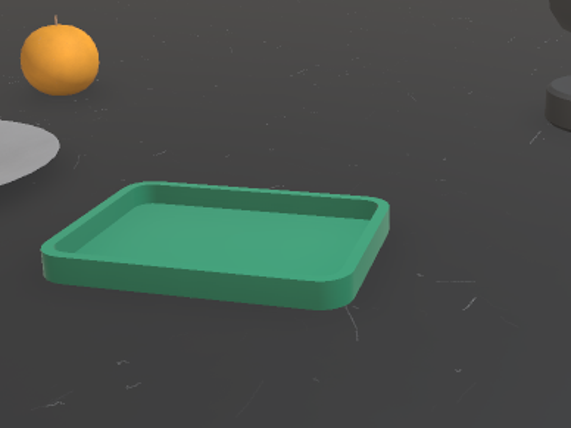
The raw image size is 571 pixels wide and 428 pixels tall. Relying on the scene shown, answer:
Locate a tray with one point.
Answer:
[224, 241]

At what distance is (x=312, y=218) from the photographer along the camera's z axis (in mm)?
638

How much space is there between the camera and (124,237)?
614 millimetres

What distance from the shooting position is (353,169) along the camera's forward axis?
0.751 m

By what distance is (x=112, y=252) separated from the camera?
0.590 metres

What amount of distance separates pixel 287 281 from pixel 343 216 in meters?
0.138

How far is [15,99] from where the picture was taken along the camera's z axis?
102.2 cm

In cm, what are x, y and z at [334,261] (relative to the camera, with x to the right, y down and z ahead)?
(3.0, 2.9, 56.7)

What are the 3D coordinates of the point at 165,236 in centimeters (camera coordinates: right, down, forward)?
(-7.9, 1.5, 61.4)

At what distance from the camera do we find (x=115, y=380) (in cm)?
44.7

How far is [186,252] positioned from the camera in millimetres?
587

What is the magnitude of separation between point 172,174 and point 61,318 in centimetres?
25.9

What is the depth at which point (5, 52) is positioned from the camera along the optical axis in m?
1.303
